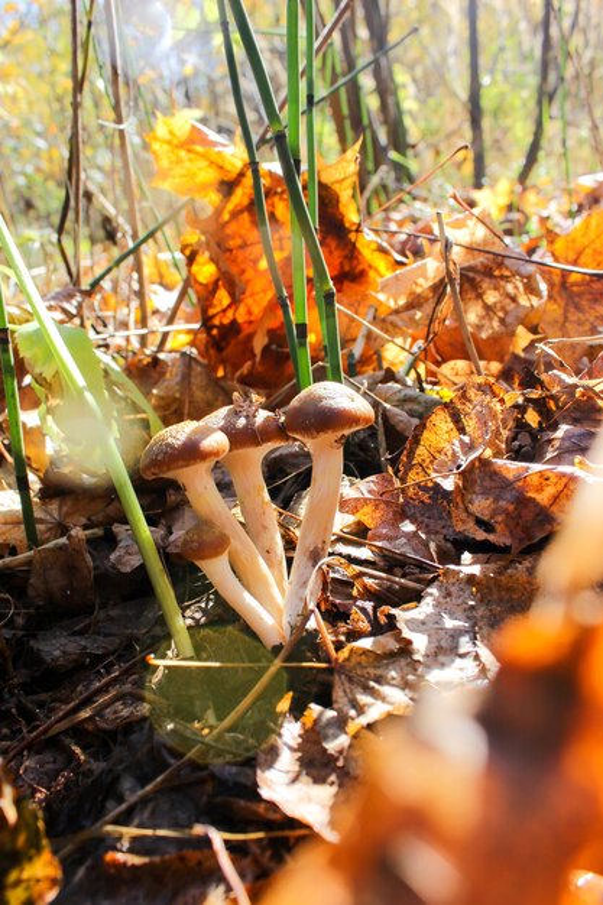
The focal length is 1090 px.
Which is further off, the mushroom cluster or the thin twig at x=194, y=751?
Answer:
the mushroom cluster
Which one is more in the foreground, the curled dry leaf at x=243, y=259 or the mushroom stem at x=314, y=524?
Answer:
the mushroom stem
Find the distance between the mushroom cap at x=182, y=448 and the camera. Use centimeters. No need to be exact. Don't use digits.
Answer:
thirty-three centimetres
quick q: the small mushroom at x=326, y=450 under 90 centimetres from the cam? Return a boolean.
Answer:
true
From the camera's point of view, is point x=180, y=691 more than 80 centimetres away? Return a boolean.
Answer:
false
